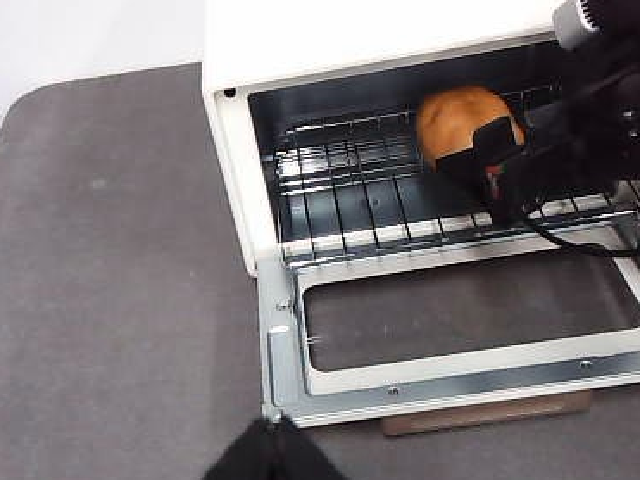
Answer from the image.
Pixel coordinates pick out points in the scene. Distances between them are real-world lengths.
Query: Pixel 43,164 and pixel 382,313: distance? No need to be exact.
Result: About 17 inches.
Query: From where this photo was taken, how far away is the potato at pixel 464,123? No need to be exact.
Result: That's 22 inches.
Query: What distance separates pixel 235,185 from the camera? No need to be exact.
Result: I'd say 22 inches.
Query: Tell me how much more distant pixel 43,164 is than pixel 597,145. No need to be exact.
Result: Estimated 14 inches.
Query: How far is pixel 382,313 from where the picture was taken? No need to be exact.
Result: I'd estimate 24 inches.
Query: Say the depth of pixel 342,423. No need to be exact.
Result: 21 inches or so.
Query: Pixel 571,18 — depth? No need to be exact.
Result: Somewhere near 17 inches.
